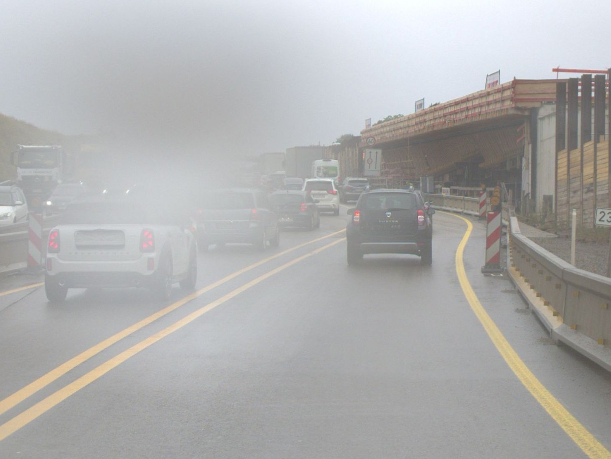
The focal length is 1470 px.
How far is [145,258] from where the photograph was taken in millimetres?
20632

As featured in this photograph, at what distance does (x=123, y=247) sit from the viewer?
67.6ft

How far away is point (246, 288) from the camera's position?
78.3 ft

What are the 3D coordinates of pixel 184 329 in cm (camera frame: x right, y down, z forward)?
(-141, 115, 1714)

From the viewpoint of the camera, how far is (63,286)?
67.3 feet

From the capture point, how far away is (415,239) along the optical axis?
29.3 meters

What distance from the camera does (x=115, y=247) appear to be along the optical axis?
20.6m

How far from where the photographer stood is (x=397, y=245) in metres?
30.2

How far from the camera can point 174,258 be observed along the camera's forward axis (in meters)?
20.7

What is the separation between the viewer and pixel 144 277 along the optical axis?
20.6 metres

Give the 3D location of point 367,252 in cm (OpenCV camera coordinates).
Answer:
(128, 48, 3036)

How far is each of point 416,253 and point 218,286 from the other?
7.61 m

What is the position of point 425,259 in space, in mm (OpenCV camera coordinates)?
(2380, 585, 29148)
